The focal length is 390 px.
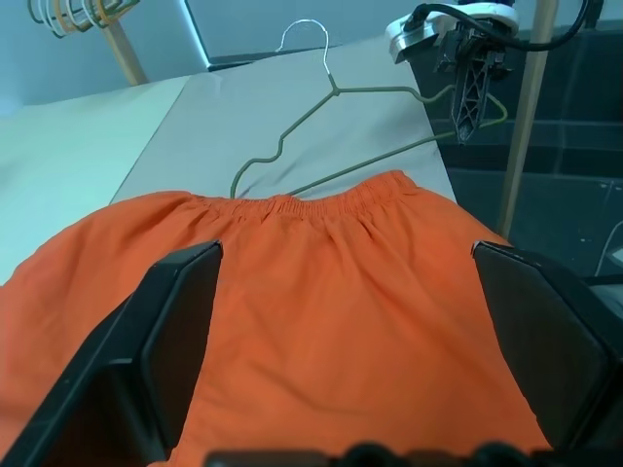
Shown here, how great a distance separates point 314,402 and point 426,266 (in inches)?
4.69

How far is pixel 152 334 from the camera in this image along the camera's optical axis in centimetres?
6.4

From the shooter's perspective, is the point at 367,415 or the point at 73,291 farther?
the point at 73,291

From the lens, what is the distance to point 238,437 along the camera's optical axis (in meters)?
0.215

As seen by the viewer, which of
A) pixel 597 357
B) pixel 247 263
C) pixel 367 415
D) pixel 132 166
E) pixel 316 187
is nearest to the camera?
pixel 597 357

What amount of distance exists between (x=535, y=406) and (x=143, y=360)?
3.00 inches

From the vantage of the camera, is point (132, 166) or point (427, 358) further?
point (132, 166)

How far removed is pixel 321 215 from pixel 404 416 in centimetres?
17.7

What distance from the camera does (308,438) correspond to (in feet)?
0.679

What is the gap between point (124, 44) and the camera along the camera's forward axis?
2.403 ft

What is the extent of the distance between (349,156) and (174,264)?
35.9cm

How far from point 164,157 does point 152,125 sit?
0.386 feet

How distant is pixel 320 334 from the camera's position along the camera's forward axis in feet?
0.826

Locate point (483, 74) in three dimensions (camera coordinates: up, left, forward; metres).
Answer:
(0.148, -0.162, 0.348)

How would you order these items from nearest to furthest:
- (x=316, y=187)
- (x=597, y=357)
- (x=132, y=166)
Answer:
(x=597, y=357) < (x=316, y=187) < (x=132, y=166)

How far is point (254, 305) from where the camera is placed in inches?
10.73

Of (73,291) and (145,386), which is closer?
(145,386)

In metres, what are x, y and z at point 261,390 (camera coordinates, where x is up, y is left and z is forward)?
(-0.095, 0.028, 0.231)

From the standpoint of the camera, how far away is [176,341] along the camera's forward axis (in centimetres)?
7.2

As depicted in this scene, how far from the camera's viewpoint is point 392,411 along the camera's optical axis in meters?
0.211

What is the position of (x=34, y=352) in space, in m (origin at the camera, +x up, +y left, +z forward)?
(-0.083, 0.191, 0.264)

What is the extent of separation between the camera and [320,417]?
0.214m

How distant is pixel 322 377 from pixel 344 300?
55 mm
